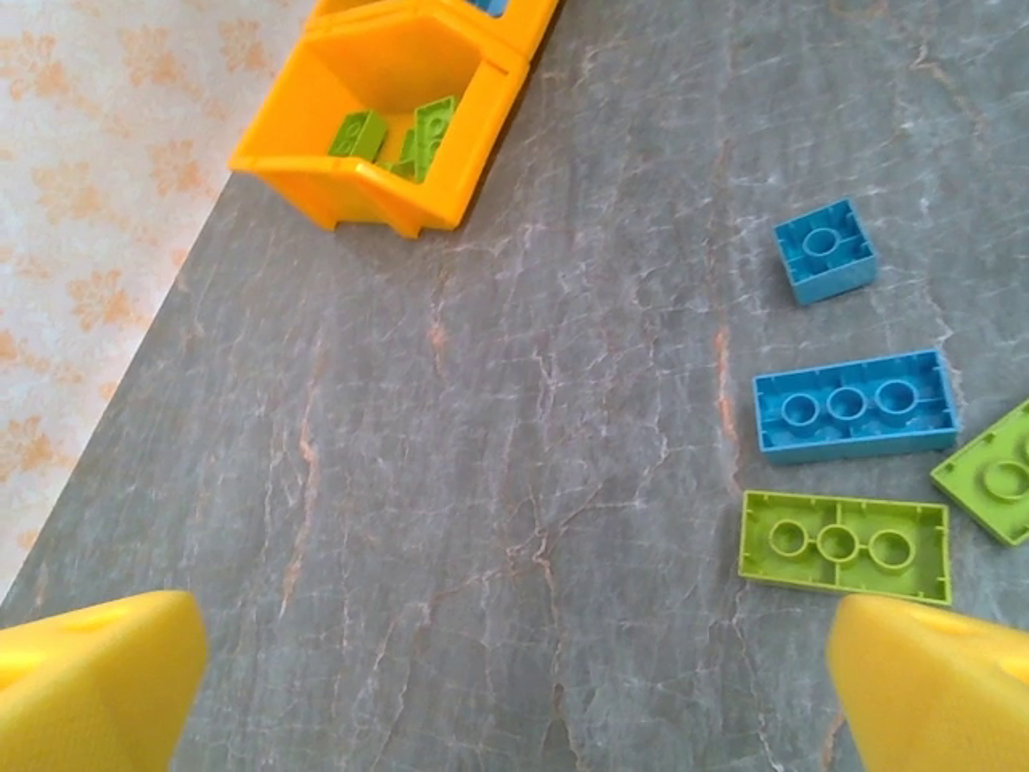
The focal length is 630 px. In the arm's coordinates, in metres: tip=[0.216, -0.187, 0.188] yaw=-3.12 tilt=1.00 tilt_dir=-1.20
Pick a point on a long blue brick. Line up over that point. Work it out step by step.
Long blue brick: pixel (854, 407)
Where the gripper would land: (748, 669)
Gap right in the picture ≈ 0.056 m
Gap up in the picture ≈ 0.088 m
Picture right, in the arm's axes = (cos(yaw), sin(yaw)) = (cos(-3.12), sin(-3.12)) = (-1.000, -0.022)
Picture up, in the arm's axes = (-sin(yaw), cos(yaw)) = (0.022, -1.000)
Move = gap right · picture right + gap up · picture up = 0.056 · (-1.000, -0.022) + 0.088 · (0.022, -1.000) = (-0.054, -0.089) m
Target = tip + move = (0.216, -0.187) + (-0.054, -0.089) = (0.162, -0.276) m
Length of the move = √((-0.054)² + (-0.089)²) = 0.104 m
Lined up already (within 0.02 m)? 0.104 ≥ 0.02, so no
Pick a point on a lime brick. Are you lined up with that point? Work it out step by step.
Lime brick: pixel (844, 546)
Where the gripper would land: (748, 669)
Gap right in the picture ≈ 0.042 m
Gap up in the picture ≈ 0.038 m
Picture right, in the arm's axes = (cos(yaw), sin(yaw)) = (cos(-3.12), sin(-3.12)) = (-1.000, -0.022)
Picture up, in the arm's axes = (-sin(yaw), cos(yaw)) = (0.022, -1.000)
Move = gap right · picture right + gap up · picture up = 0.042 · (-1.000, -0.022) + 0.038 · (0.022, -1.000) = (-0.041, -0.039) m
Target = tip + move = (0.216, -0.187) + (-0.041, -0.039) = (0.175, -0.226) m
Length of the move = √((-0.041)² + (-0.039)²) = 0.057 m
Lined up (within 0.02 m)? 0.057 ≥ 0.02, so no
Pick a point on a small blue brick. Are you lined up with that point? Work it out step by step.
Small blue brick: pixel (824, 253)
Where the gripper would land: (748, 669)
Gap right in the picture ≈ 0.059 m
Gap up in the picture ≈ 0.154 m
Picture right, in the arm's axes = (cos(yaw), sin(yaw)) = (cos(-3.12), sin(-3.12)) = (-1.000, -0.022)
Picture up, in the arm's axes = (-sin(yaw), cos(yaw)) = (0.022, -1.000)
Move = gap right · picture right + gap up · picture up = 0.059 · (-1.000, -0.022) + 0.154 · (0.022, -1.000) = (-0.056, -0.155) m
Target = tip + move = (0.216, -0.187) + (-0.056, -0.155) = (0.160, -0.342) m
Length of the move = √((-0.056)² + (-0.155)²) = 0.165 m
Lined up (within 0.02 m)? 0.165 ≥ 0.02, so no
